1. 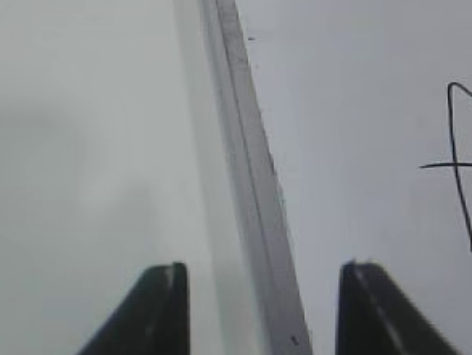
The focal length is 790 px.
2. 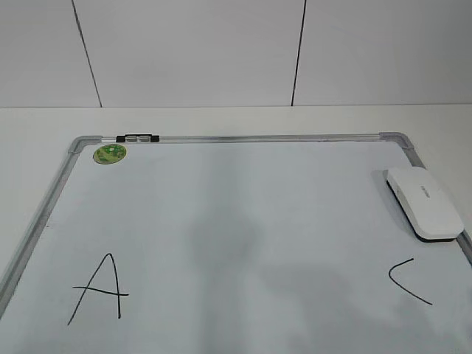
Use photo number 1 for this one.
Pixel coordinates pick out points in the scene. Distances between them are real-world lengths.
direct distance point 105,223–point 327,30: 16.9 centimeters.
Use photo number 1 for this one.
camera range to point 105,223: 37.5 centimeters.
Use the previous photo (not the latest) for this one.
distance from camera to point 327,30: 44.3 centimeters.
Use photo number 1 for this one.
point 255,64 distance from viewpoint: 42.7 centimeters.
